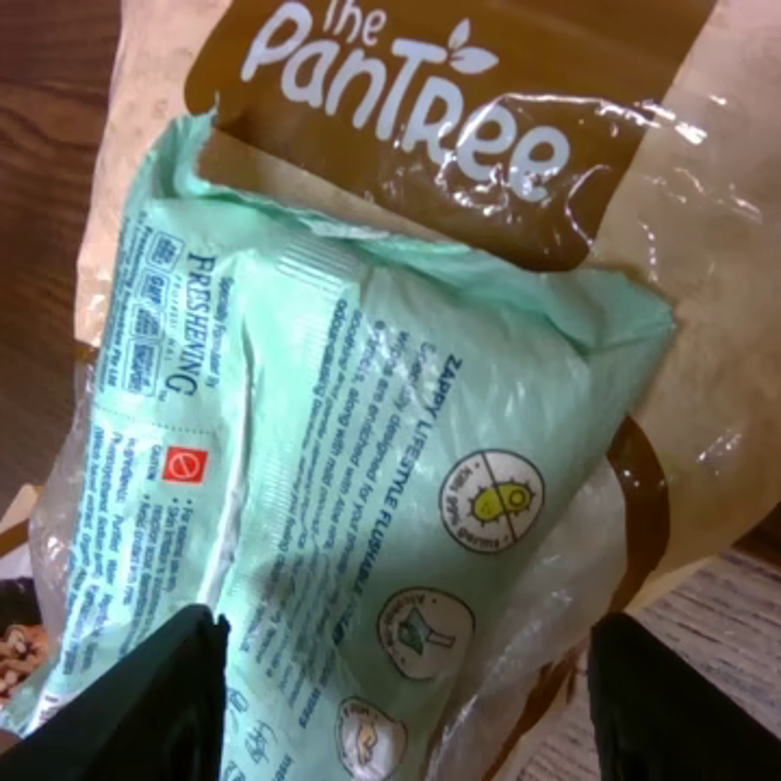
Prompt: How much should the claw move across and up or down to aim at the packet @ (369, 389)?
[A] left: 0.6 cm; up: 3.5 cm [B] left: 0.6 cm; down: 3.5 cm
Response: A

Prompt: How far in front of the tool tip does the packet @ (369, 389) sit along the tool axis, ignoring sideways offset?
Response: 0.6 cm

